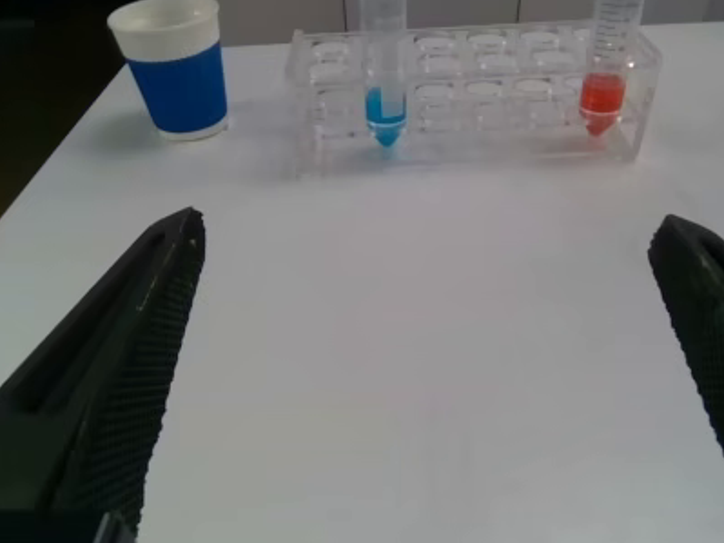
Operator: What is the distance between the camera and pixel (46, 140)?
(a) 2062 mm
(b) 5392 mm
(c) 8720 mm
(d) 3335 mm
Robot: (a) 2062 mm
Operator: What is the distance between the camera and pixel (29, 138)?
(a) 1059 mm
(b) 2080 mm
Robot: (b) 2080 mm
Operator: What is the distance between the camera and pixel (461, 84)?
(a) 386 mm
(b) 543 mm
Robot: (a) 386 mm
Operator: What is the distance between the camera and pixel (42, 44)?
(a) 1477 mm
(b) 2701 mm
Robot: (b) 2701 mm
